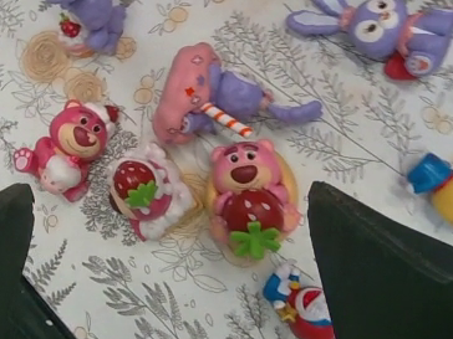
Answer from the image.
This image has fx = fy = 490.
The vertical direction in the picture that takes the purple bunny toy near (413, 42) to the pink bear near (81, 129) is down.
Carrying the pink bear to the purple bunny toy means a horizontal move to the right in the frame.
